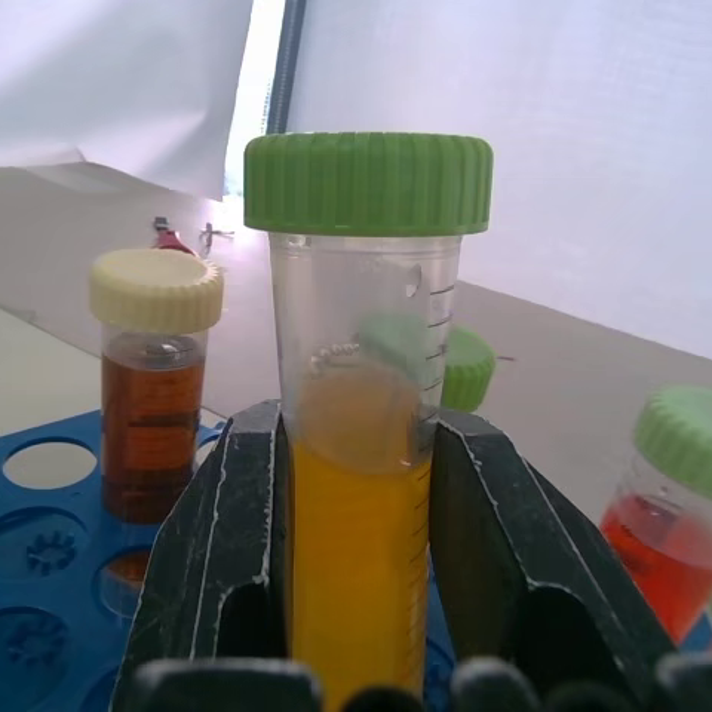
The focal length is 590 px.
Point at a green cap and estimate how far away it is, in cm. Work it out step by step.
Position in the image: (313, 184)
Edge pixels: (245, 184), (490, 184)
Span in the image = 490 − 245 = 245 px
Physical span ≈ 3.2 cm
Distance from the camera = focal length × physical span ÷ span in the image = 590 × 3.2 ÷ 245 = 7.7 cm
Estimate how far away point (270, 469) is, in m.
0.073
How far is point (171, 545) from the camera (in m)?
0.063
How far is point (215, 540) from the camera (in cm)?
6.2
